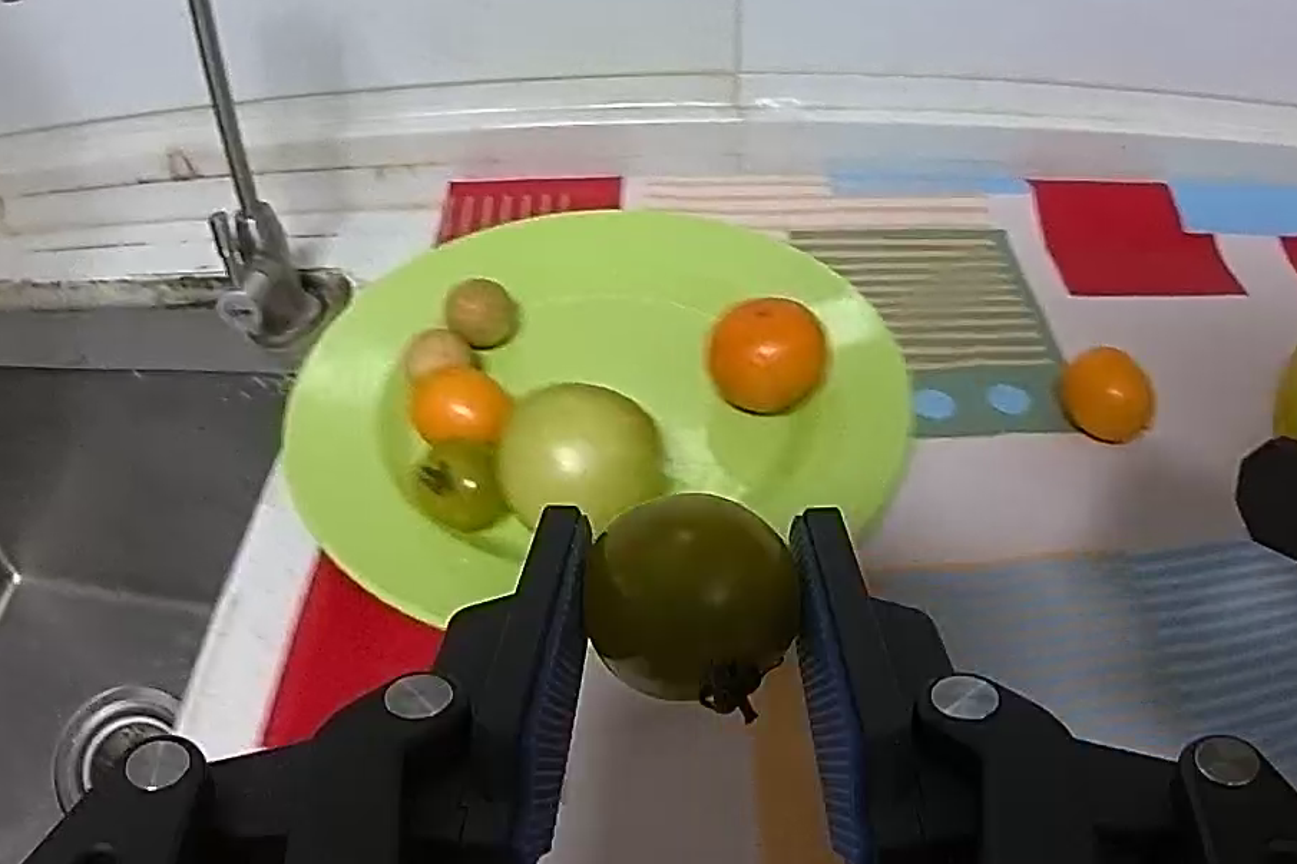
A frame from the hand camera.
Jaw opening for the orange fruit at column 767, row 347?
0.04 m.
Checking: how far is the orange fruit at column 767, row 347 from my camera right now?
0.29 m.
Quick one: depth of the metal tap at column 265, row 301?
0.36 m.
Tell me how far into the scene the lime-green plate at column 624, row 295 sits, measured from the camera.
0.37 m.
